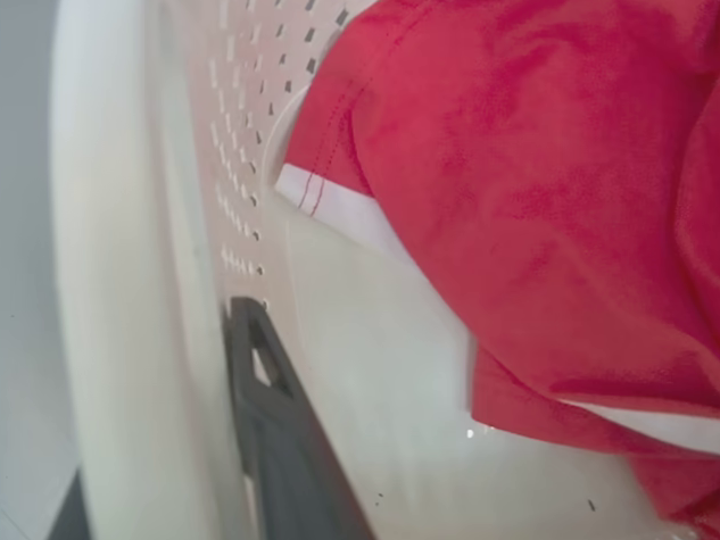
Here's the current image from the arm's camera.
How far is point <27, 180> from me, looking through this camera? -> roughly 0.205 meters
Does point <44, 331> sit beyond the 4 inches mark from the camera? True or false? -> true
